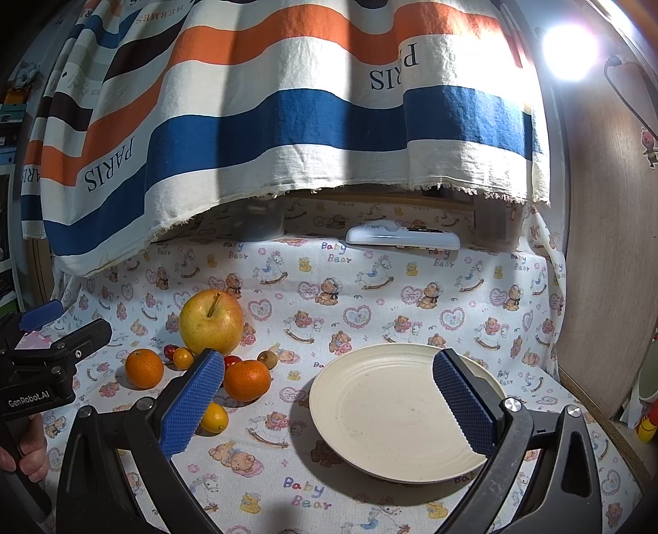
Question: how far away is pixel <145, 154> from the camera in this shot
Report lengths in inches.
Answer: Its depth is about 9.1 inches.

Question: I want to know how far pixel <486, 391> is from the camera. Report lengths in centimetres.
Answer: The depth is 6.6 centimetres.

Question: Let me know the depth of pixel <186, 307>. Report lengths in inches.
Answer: It's 10.8 inches away.

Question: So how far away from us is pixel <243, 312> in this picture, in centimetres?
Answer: 33.7 centimetres or so.

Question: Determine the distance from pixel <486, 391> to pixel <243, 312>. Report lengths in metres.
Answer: Roughly 0.322 metres.

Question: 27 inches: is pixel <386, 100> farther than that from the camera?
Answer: no

